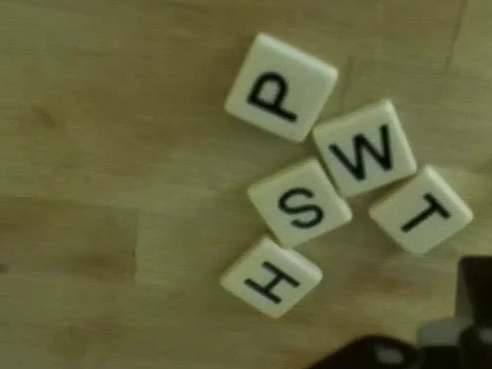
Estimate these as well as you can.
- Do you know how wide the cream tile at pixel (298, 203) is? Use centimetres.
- About 1.8 cm
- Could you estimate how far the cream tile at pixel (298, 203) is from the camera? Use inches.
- About 6.7 in
